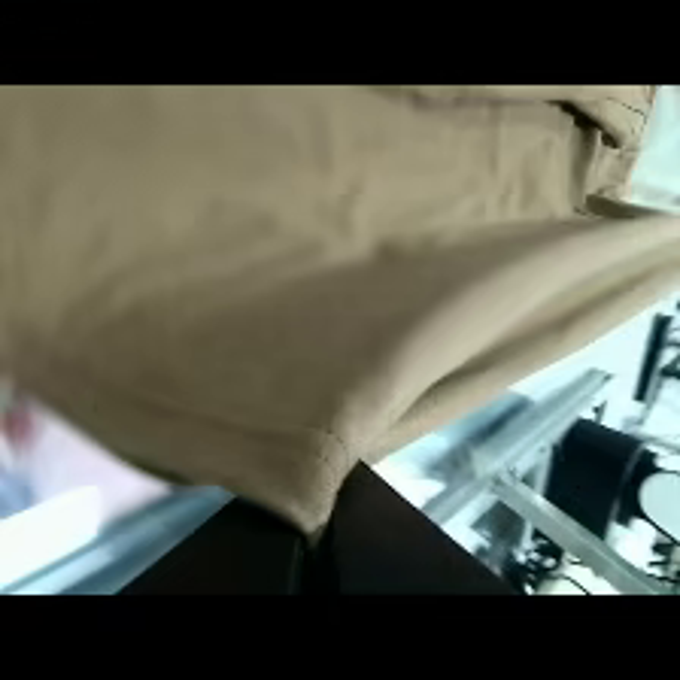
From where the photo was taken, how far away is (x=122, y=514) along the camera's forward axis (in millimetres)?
307

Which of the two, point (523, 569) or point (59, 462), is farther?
point (523, 569)

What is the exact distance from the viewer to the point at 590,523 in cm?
73.8

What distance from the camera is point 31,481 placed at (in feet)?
0.87

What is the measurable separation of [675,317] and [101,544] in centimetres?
104.9

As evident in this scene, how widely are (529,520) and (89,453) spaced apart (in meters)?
0.42

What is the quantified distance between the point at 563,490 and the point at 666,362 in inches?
21.00

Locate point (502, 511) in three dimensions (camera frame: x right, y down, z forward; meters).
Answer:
(0.170, 0.146, 0.666)

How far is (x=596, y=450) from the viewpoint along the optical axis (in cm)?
74.2

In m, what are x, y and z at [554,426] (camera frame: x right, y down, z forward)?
(0.241, 0.076, 0.742)

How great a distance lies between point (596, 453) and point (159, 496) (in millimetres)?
547

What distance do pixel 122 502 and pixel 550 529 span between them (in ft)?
1.29

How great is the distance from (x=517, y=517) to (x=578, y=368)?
0.20 metres

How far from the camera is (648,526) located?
0.73 metres

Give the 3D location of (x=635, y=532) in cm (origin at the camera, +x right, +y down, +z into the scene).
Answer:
(32.9, 18.7, 75.3)

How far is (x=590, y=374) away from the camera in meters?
0.86

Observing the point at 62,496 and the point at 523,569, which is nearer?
the point at 62,496

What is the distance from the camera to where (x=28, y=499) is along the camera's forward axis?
0.872ft

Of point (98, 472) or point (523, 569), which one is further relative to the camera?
point (523, 569)

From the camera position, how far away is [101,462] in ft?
0.94

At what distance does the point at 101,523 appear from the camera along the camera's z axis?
299 millimetres
